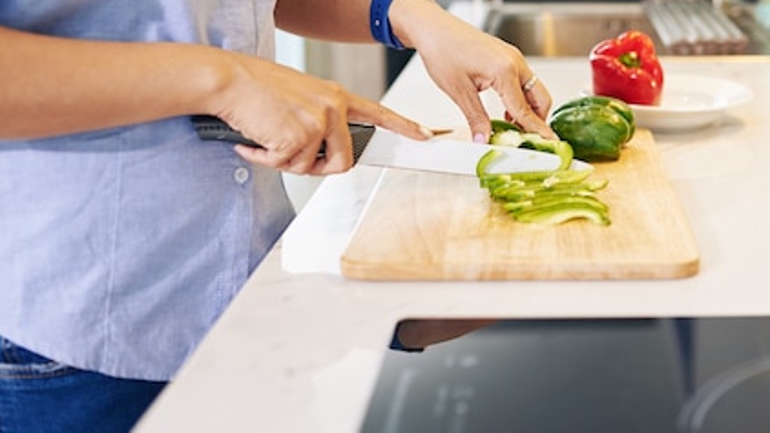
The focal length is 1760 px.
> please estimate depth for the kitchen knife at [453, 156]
1.45 m.
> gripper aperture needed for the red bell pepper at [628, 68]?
0.08 m.
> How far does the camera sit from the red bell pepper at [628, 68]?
1.79 m.
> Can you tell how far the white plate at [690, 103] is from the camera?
1.85 m.
